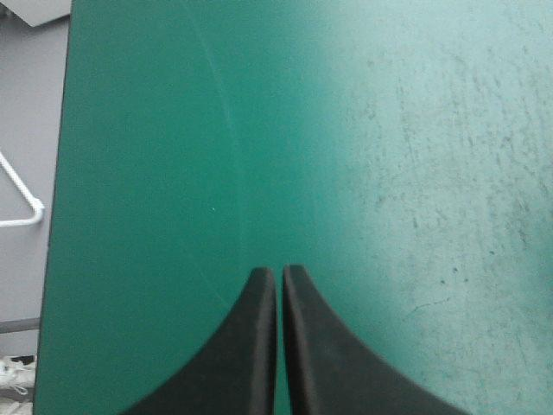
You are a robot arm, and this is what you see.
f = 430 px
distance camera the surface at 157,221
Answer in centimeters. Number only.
40.3

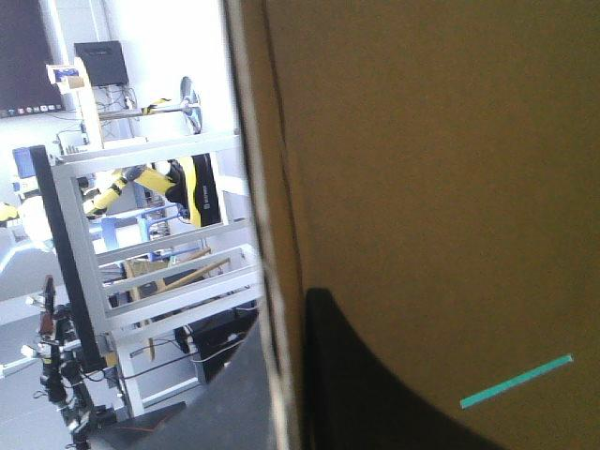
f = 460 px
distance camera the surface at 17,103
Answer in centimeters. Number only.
348.6

